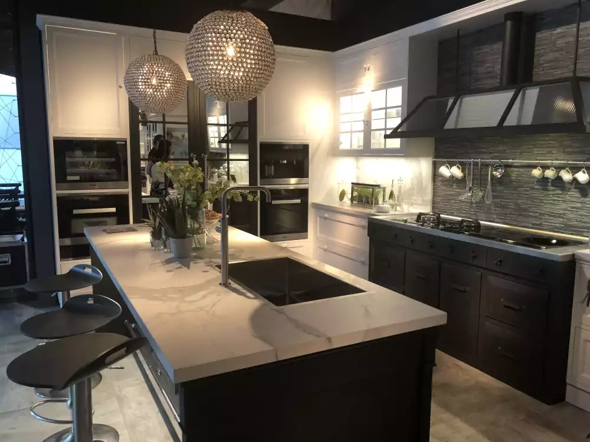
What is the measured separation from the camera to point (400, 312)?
69.3 inches

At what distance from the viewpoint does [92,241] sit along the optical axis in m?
3.11

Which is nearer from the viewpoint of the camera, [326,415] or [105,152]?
[326,415]

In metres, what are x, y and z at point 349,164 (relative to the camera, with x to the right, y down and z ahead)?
(0.63, -0.65, 5.52)

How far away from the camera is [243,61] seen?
6.67 ft

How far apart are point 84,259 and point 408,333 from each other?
11.3 ft

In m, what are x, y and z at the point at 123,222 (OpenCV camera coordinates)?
(-1.57, 0.01, 4.38)

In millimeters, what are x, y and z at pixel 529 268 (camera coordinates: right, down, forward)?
(1405, 284, 2873)

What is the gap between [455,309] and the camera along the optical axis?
11.3 feet

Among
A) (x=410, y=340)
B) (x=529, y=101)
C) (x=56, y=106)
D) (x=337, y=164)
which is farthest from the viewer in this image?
(x=337, y=164)

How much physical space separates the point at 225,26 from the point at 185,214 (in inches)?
41.8

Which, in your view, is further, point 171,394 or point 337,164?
point 337,164

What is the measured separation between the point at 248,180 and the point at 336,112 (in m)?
1.26

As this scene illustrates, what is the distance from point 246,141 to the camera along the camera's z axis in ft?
16.0

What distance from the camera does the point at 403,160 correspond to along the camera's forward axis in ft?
15.7

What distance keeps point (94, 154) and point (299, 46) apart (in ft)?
7.82

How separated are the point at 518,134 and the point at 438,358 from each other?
1661 mm

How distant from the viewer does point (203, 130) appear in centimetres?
462

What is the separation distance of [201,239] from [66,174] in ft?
6.21

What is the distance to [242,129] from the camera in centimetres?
485

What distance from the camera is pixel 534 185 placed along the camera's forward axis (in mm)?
3531

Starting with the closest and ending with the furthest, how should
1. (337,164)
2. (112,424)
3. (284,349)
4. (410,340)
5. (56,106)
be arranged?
1. (284,349)
2. (410,340)
3. (112,424)
4. (56,106)
5. (337,164)
